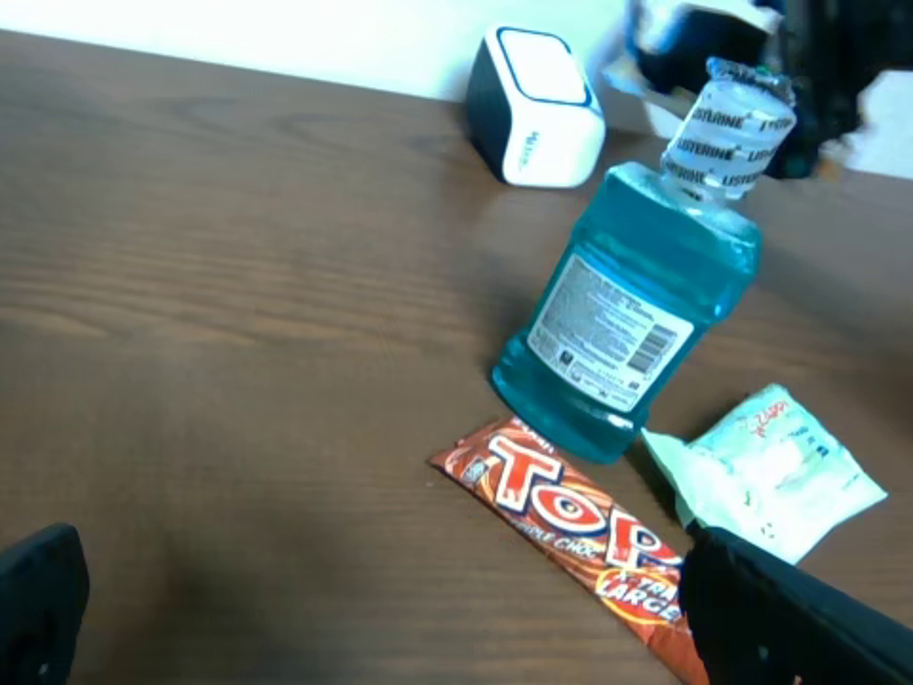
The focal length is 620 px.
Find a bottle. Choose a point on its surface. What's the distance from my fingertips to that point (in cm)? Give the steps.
Where the fingertips would meet: pixel (374, 562), depth ≈ 9.5 cm
Bottle: pixel (657, 265), depth ≈ 24.1 cm
Ahead = object depth − fingertip depth = 24.1 − 9.5 = 14.6 cm
Right of the fingertips ≈ 10.9 cm
Down from the fingertips ≈ -6.5 cm
Distance = √(ahead² + right² + down²) = √(14.6² + 10.9² + (-6.5)²) = 19.3 cm
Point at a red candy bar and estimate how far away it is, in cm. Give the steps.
Location: (505, 465)
Edge pixels: (568, 571), (621, 509)
Size in the image = √((621 − 568)² + (571 − 509)²) = 82 px
Physical size ≈ 3.5 cm
Distance = focal length × physical size / size in the image = 620 × 3.5 / 82 = 26.5 cm
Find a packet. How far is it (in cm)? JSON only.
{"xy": [767, 478], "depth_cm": 28.9}
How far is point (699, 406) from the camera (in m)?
0.36
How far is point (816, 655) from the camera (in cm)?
6.3
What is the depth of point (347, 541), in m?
0.25
